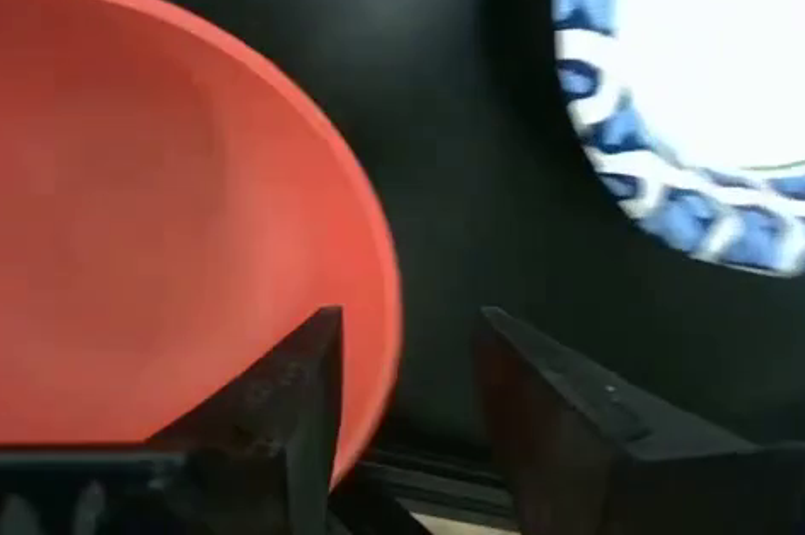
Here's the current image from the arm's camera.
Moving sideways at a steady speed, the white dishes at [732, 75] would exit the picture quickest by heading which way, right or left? right
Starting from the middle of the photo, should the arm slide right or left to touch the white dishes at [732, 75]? right
